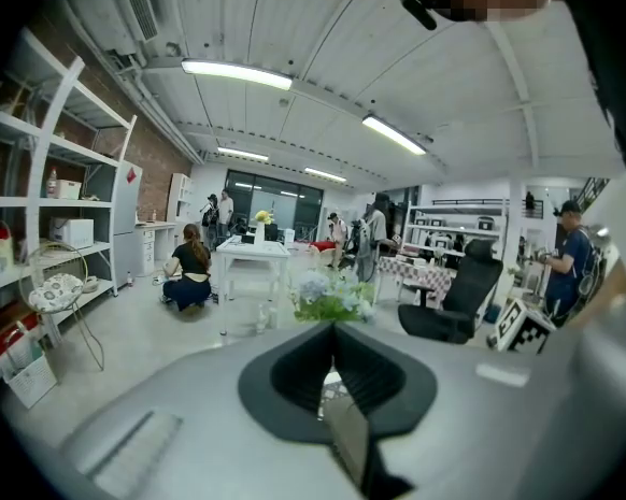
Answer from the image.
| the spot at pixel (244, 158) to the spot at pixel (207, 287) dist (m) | 3.85 |
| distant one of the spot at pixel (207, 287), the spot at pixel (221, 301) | spot at pixel (207, 287) |
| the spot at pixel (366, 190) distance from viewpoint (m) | 4.71 |
